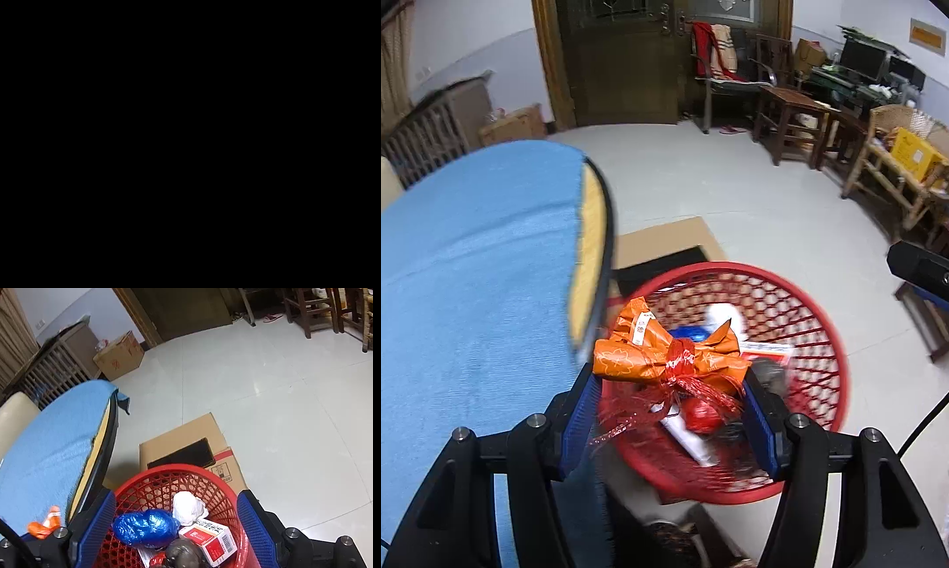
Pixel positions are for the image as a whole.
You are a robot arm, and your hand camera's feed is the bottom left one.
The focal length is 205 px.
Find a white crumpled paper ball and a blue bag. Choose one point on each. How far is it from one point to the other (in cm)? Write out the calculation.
White crumpled paper ball: at (188, 507), depth ≈ 31.4 cm
Blue bag: at (143, 528), depth ≈ 29.5 cm
Gap in the image plane ≈ 7.6 cm
Depth gap = 31.4 − 29.5 = 1.9 cm
Total distance = √(gap in the image plane² + depth gap²) = √(7.6² + 1.9²) = 7.8 cm
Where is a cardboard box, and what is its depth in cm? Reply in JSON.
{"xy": [188, 441], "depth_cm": 53.7}
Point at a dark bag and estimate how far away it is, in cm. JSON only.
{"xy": [184, 563], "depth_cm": 22.1}
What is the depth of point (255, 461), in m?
0.89
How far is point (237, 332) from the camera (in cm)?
186.9
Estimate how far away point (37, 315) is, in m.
2.05
